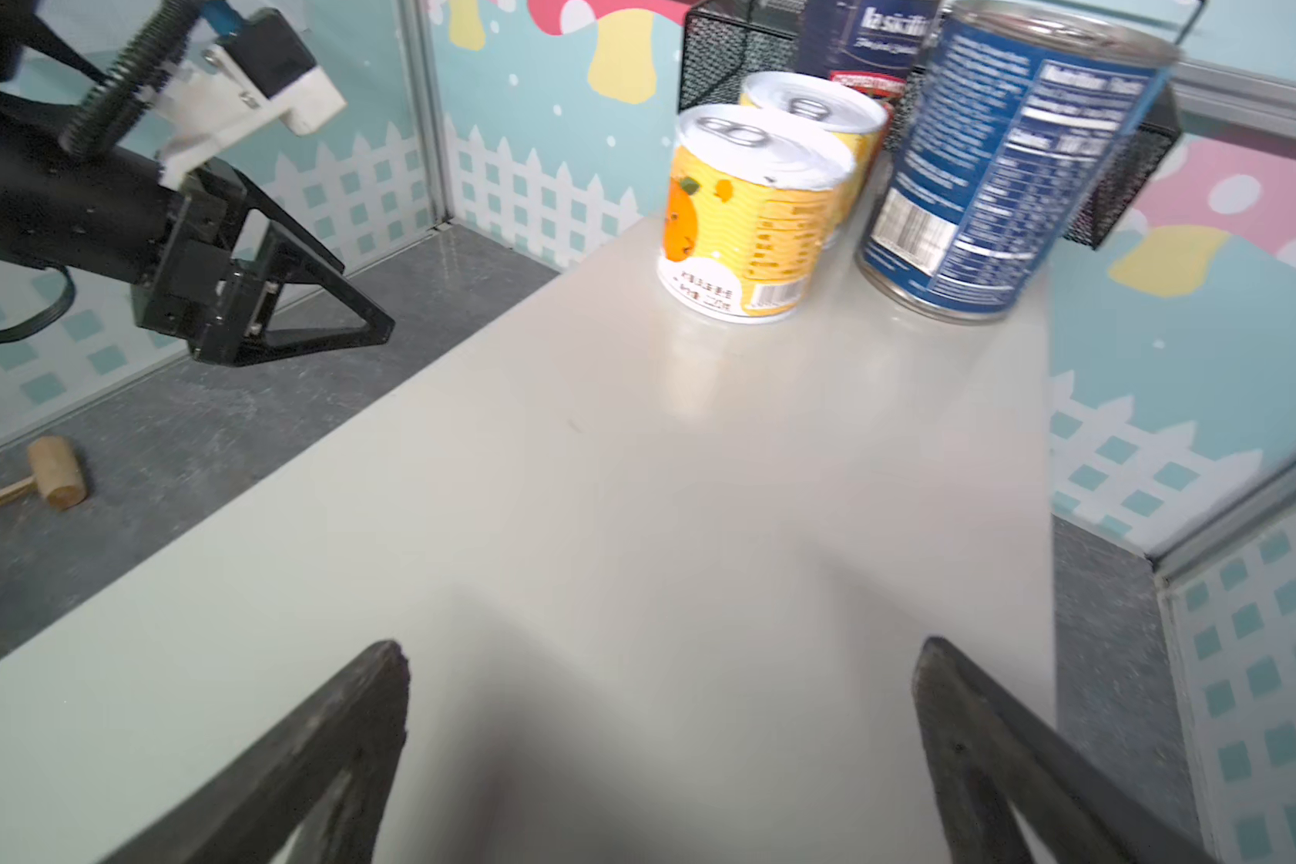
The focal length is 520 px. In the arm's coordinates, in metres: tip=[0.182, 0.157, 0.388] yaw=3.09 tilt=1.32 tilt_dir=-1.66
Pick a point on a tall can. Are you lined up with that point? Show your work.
Tall can: at (1045, 85)
Going straight down, the gripper lands at: (635, 738)
Offset right in the image ~ 0.135 m
Offset up in the image ~ 0.170 m
Image right, in the arm's axes = (cos(yaw), sin(yaw)) = (cos(3.09), sin(3.09)) = (-0.999, 0.052)
Image up, in the arm's axes = (-sin(yaw), cos(yaw)) = (-0.052, -0.999)
Move = offset right * image right + offset up * image up = 0.135 * (-0.999, 0.052) + 0.170 * (-0.052, -0.999) = (-0.144, -0.163) m
New position = tip + move = (0.182, 0.157) + (-0.144, -0.163) = (0.038, -0.006) m
Length of the move = sqrt((-0.144)**2 + (-0.163)**2) = 0.217 m
Lined up (within 0.02 m)? 0.217 >= 0.02, so no
